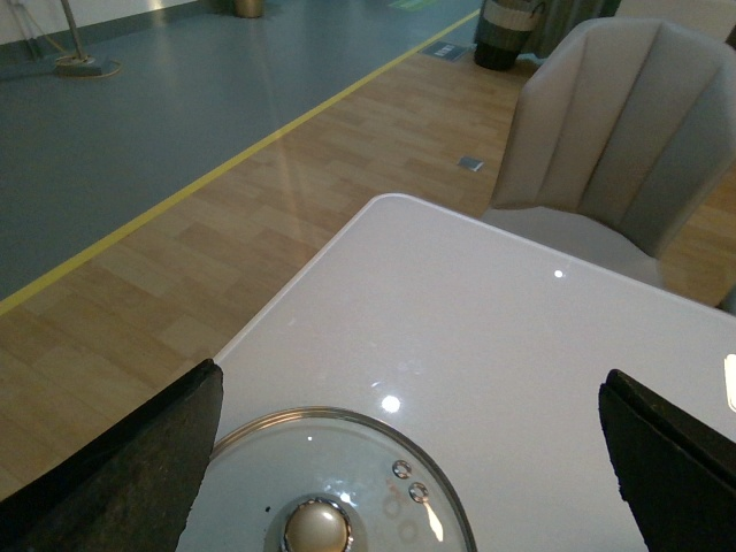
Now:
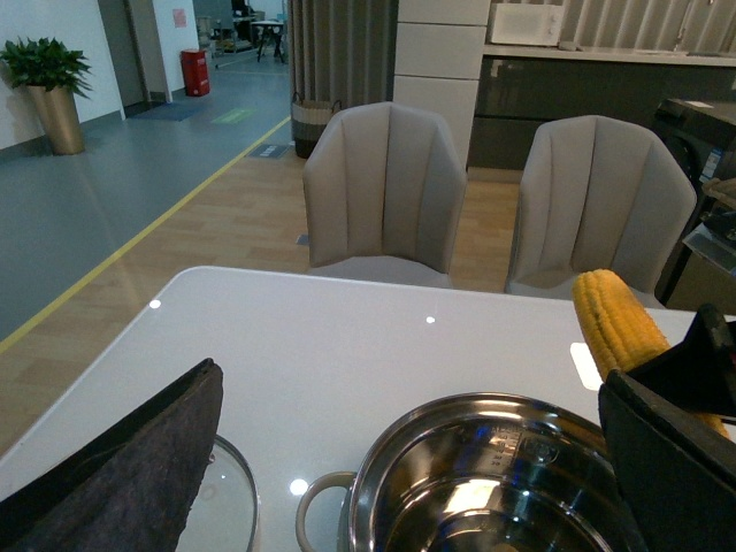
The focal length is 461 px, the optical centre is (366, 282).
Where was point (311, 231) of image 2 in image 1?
[501, 164]
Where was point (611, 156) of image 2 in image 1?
out of view
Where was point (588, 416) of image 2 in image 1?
out of view
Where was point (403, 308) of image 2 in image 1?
[659, 325]
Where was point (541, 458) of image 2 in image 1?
out of view
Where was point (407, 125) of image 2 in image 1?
[678, 56]
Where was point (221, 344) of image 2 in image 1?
[425, 310]
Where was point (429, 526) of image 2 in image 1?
out of view
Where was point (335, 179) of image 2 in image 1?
[554, 110]
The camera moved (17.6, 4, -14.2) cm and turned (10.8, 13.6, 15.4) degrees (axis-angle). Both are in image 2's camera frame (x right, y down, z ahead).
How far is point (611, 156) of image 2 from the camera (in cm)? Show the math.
Same point in image 1: out of view, so can't triangulate
Depth ≈ 128.3 cm
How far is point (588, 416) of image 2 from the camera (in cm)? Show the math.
Same point in image 1: out of view, so can't triangulate
Depth ≈ 56.3 cm
